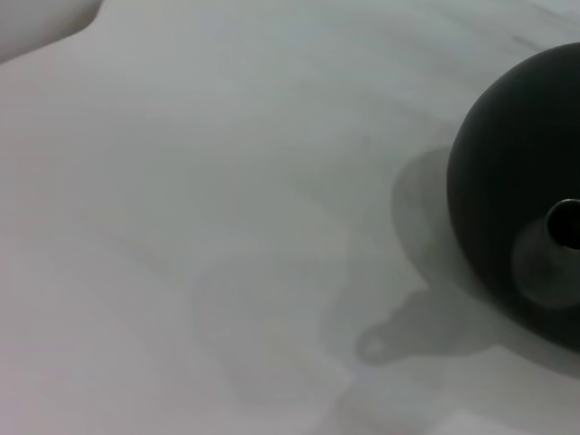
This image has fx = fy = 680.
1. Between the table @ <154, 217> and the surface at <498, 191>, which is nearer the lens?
The surface at <498, 191>
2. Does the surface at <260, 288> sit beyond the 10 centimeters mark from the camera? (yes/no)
Yes
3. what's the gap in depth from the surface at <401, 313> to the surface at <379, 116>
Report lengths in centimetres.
9.4 centimeters
